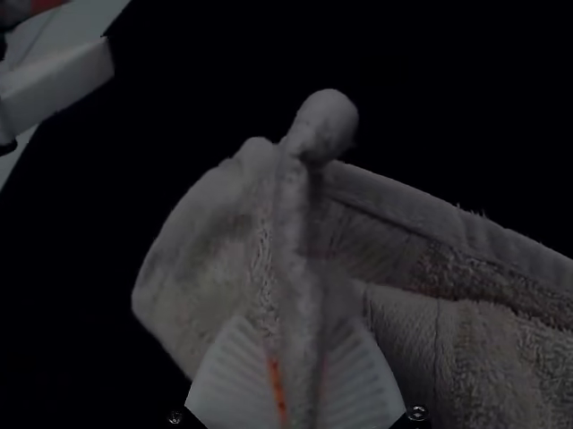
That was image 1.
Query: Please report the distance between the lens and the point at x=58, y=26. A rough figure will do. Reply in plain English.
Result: Looks like 48 centimetres.
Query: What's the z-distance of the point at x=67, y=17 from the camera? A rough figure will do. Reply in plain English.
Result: Roughly 48 centimetres from the viewpoint.
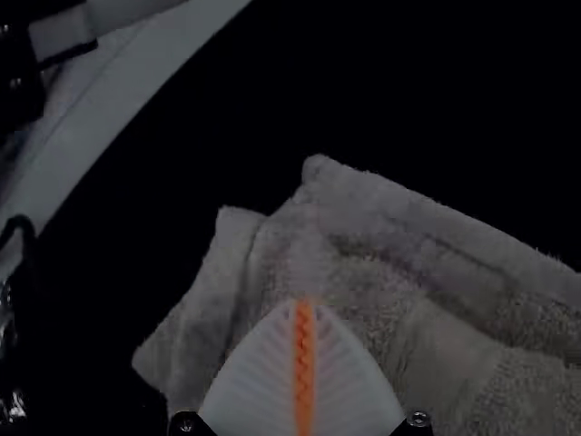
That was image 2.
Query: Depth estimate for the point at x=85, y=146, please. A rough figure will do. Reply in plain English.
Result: Its depth is about 46 centimetres.
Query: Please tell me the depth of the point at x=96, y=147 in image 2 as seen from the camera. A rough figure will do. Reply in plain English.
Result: Roughly 44 centimetres from the viewpoint.
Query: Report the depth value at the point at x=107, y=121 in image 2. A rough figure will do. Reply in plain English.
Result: The camera is 45 centimetres from the point at x=107, y=121 in image 2.
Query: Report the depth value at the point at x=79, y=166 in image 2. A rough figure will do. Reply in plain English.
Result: I'd estimate 45 centimetres.
